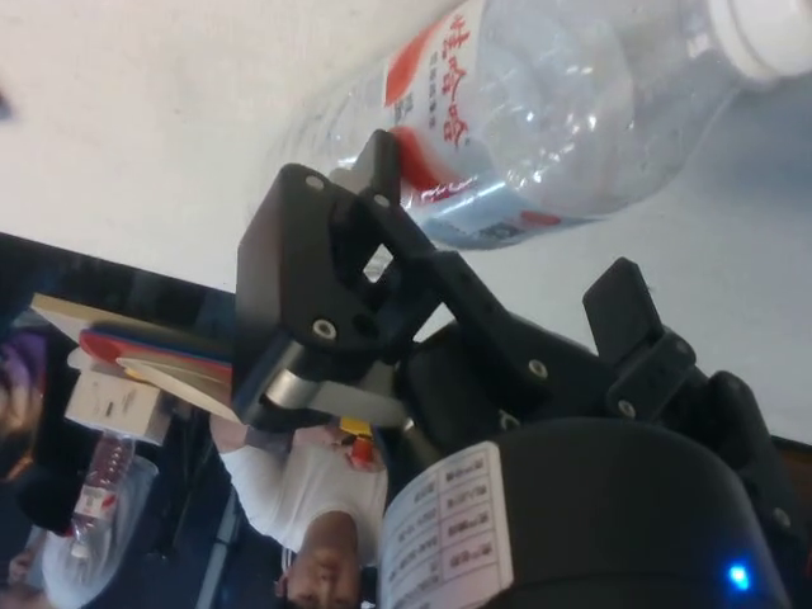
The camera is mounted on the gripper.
Asked to hand over the right-hand one of the two as seen in the picture, which would you give, the white cap at (765,34) or the bottle at (114,453)?
A) the bottle
B) the white cap
B
Which direction, right or left, must x grow across the image so that the white cap at (765,34) gets a larger x than the bottle at (114,453)?
A) right
B) left
A
After exchanging the positions of the white cap at (765,34) and the bottle at (114,453), would the camera see the bottle at (114,453) as the more distant of the two?
A) yes
B) no
B
A gripper starting at the camera moves straight at a fixed speed. Which of the bottle at (114,453) or the white cap at (765,34) takes less time to reach?
A) the bottle
B) the white cap
B
